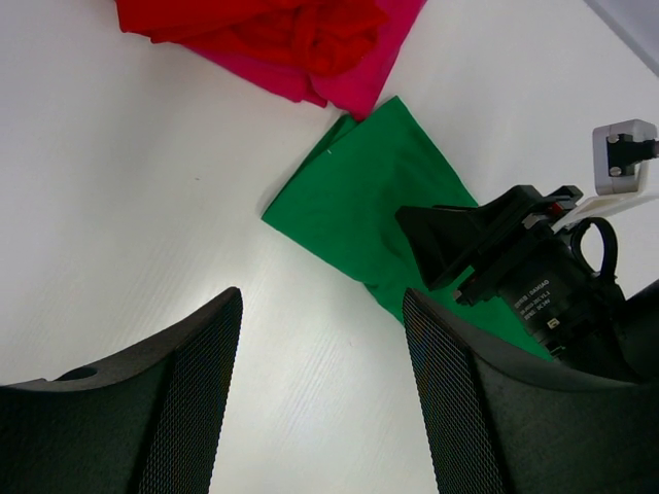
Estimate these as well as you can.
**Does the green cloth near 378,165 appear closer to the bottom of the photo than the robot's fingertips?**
no

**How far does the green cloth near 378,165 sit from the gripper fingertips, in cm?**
26.4cm

